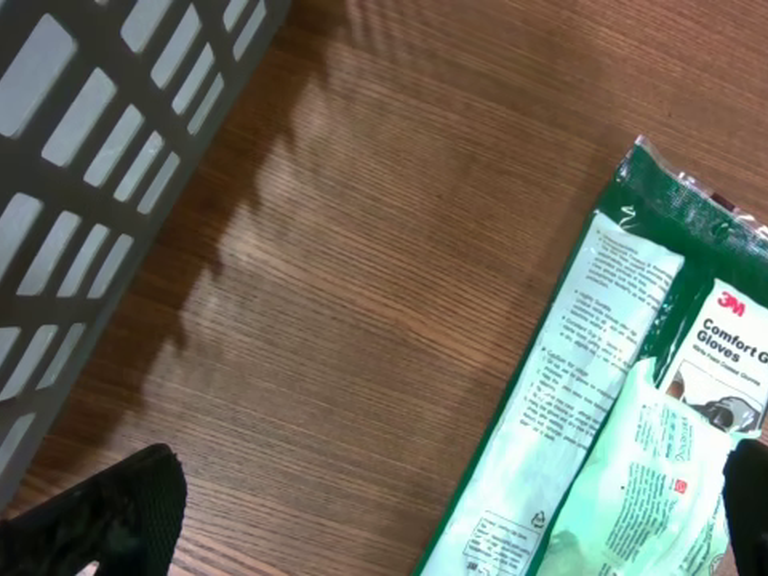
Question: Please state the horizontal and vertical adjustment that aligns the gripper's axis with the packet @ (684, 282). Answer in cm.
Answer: right: 11.9 centimetres / down: 4.3 centimetres

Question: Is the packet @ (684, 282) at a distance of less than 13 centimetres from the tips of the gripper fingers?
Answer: no

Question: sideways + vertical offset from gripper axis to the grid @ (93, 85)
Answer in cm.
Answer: left: 9.4 centimetres / up: 6.1 centimetres

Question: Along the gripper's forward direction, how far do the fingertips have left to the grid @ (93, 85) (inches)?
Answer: ~2.9 inches

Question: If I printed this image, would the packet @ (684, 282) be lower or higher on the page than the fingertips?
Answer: higher

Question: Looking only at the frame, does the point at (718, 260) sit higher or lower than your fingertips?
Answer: higher

